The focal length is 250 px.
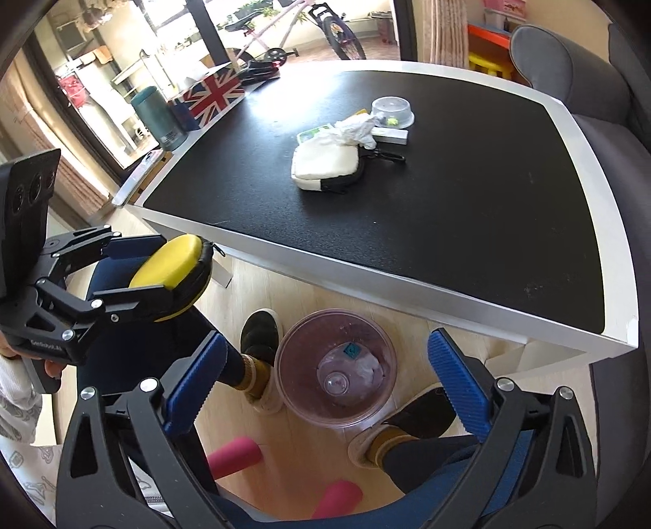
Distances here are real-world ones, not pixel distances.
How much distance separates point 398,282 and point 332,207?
0.312 feet

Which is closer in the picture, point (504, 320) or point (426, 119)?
point (504, 320)

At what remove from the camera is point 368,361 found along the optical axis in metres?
0.557

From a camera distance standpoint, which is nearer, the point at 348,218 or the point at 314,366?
the point at 348,218

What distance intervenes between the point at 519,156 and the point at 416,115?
15.1 cm

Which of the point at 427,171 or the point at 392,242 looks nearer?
the point at 392,242

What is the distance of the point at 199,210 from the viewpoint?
285 millimetres

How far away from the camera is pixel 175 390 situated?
65mm

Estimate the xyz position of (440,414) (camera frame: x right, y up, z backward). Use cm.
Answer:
(24.8, -32.1, -42.6)

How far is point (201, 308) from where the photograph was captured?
0.753 m

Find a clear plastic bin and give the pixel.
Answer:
(336, 366)

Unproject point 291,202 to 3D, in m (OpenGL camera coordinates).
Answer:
(-0.035, 0.064, -0.251)

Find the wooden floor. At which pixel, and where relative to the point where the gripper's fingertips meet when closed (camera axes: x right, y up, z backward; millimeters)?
[252, 285], offset (-225, -29, -623)

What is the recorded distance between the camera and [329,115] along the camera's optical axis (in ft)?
1.070

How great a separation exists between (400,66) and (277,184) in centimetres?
42.5

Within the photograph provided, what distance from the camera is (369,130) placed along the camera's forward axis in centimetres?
22.7

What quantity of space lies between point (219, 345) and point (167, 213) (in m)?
0.297

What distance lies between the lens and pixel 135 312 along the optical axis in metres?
0.108

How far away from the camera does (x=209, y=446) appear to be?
523mm
